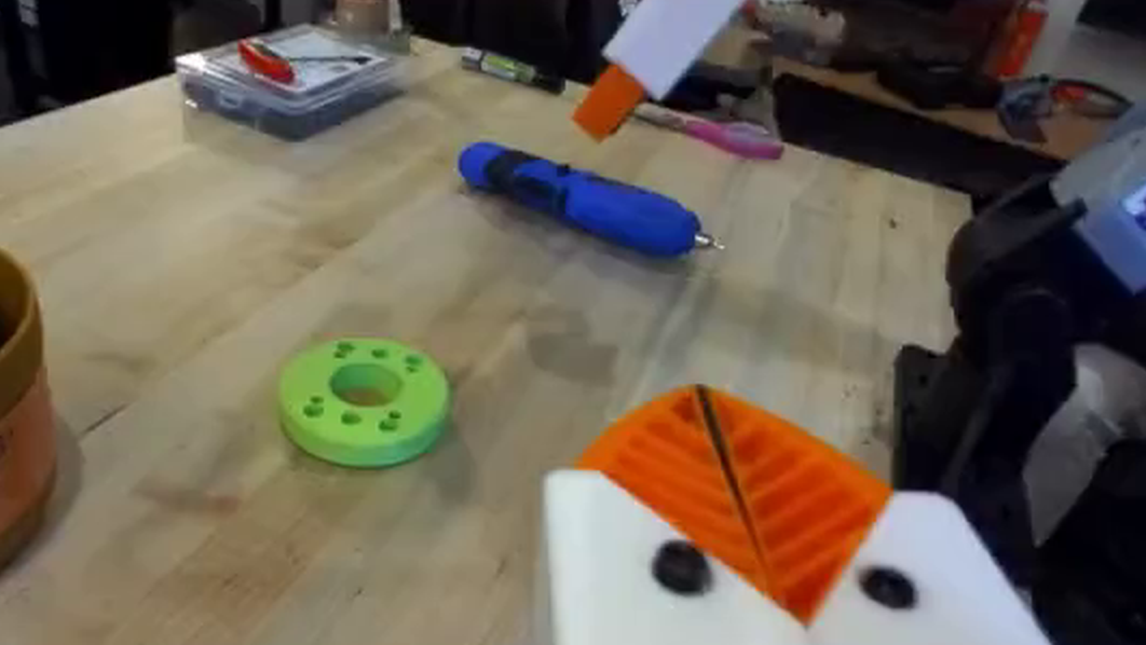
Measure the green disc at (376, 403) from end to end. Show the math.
Physical size ≈ 8.5 cm
Opposite edges: (279, 403), (447, 403)
Size in the image = 447 − 279 = 168 px
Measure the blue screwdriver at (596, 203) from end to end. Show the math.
Physical size ≈ 22.1 cm
Opposite edges: (463, 154), (716, 247)
Size in the image = √((716 − 463)² + (247 − 154)²) = 270 px
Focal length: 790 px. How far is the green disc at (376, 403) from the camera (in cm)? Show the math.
Depth = focal length × physical size ÷ size in the image = 790 × 8.5 ÷ 168 = 40.0 cm
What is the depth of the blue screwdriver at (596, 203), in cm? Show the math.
Depth = focal length × physical size ÷ size in the image = 790 × 22.1 ÷ 270 = 64.7 cm
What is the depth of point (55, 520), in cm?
33.8
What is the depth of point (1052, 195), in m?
0.367
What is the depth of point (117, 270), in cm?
49.4
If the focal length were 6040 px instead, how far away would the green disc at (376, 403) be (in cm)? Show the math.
Depth = focal length × physical size ÷ size in the image = 6040 × 8.5 ÷ 168 = 305.6 cm
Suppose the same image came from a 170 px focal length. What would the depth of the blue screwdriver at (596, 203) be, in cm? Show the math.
Depth = focal length × physical size ÷ size in the image = 170 × 22.1 ÷ 270 = 13.9 cm
